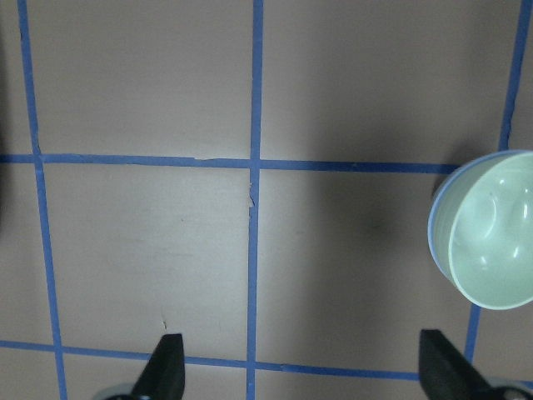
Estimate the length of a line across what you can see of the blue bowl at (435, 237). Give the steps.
Real span ~ 12.4 cm
Opposite edges: (480, 157), (480, 306)
Span in pixels = 306 - 157 = 149 px
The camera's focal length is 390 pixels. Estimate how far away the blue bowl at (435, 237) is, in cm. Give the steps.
Distance from the camera = focal length * real span / span in pixels = 390 * 12.4 / 149 = 32.5 cm
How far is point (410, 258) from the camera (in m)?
0.406
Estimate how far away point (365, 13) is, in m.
0.359
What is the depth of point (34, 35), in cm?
39.5
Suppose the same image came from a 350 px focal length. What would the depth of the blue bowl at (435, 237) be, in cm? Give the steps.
Distance from the camera = focal length * real span / span in pixels = 350 * 12.4 / 149 = 29.1 cm
